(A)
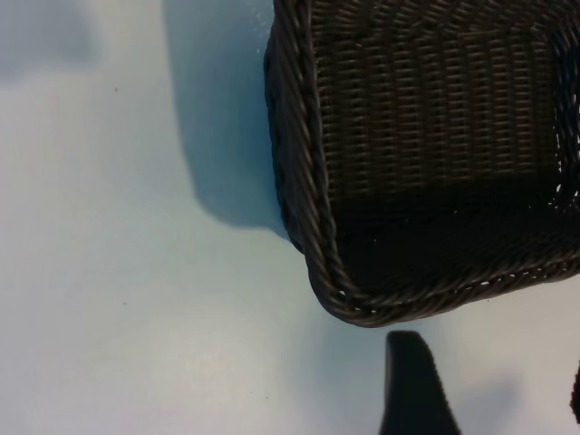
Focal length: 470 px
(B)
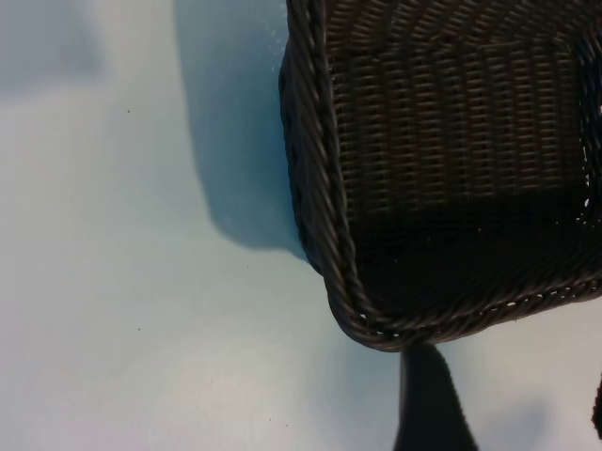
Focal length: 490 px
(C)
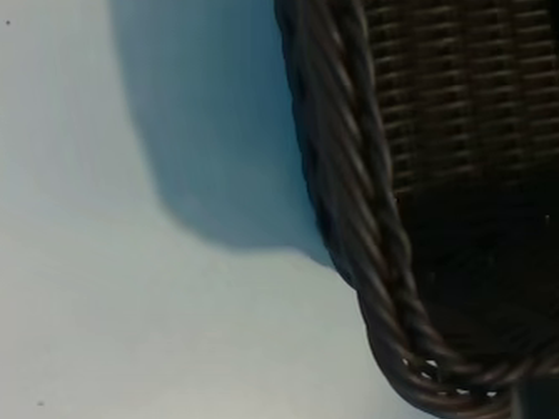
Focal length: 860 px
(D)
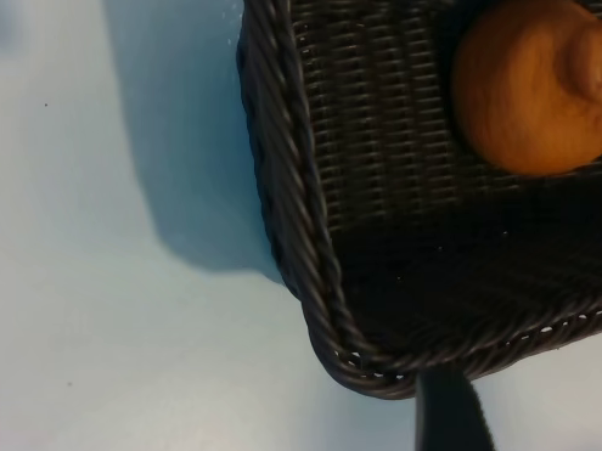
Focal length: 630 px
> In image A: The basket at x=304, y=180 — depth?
About 14.7 cm.
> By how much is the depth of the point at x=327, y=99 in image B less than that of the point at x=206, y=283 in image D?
4.7 cm.
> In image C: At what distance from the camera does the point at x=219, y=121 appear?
About 19.2 cm.
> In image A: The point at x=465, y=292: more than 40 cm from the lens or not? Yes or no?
No.
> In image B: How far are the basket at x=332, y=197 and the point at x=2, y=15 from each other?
About 11.7 cm.
